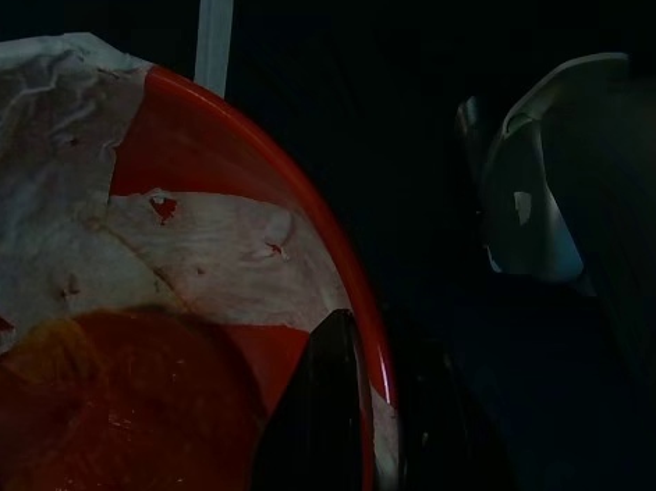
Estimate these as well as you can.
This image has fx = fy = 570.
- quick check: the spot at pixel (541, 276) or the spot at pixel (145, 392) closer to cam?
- The spot at pixel (145, 392).
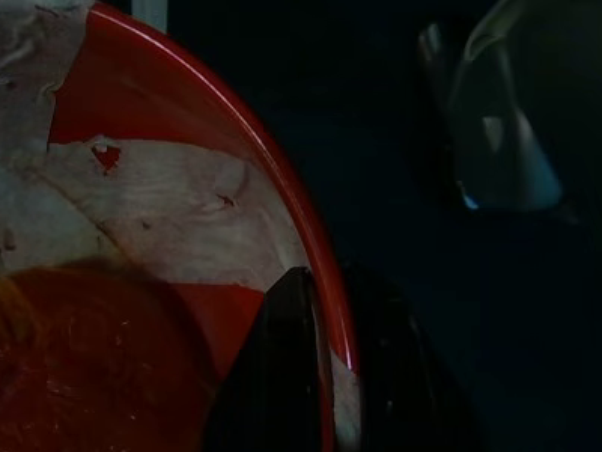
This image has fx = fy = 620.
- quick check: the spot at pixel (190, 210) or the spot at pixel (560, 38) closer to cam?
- The spot at pixel (190, 210).
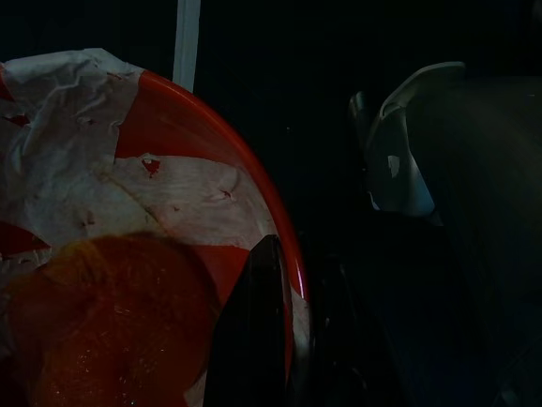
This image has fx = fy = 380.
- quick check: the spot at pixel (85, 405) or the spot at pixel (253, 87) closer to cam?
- The spot at pixel (85, 405).
